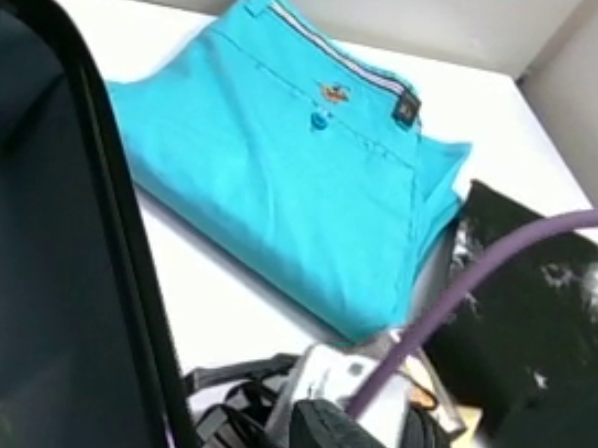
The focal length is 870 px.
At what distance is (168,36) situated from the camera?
0.735 metres

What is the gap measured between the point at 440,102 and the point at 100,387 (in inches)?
23.87

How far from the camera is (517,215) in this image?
79.7cm

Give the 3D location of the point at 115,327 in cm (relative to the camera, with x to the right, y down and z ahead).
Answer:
(-8.6, 4.9, 39.8)

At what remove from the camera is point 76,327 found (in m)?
0.417

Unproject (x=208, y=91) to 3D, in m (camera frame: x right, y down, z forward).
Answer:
(-0.071, -0.100, 0.673)

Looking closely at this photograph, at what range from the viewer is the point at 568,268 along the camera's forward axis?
0.779 metres

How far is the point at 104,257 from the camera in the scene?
16.42 inches

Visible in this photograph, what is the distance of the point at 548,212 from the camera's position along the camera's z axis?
2.939 ft

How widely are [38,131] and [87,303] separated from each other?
131mm

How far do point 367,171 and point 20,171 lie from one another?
0.309 m

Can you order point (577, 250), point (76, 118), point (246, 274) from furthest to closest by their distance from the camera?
point (577, 250)
point (246, 274)
point (76, 118)

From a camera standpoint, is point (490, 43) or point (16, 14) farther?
point (490, 43)

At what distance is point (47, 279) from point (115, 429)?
103 millimetres

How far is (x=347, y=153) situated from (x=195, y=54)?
146mm

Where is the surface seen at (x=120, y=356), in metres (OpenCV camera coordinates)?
(-0.083, 0.061, 0.390)

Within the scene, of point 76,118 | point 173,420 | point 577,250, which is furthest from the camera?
point 577,250

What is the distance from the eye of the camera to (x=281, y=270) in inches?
23.56

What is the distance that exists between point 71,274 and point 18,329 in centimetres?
4.8

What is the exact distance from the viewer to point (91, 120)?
1.501 feet

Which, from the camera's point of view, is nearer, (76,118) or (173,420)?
(173,420)

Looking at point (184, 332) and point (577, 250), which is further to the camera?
point (577, 250)

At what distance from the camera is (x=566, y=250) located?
0.794m
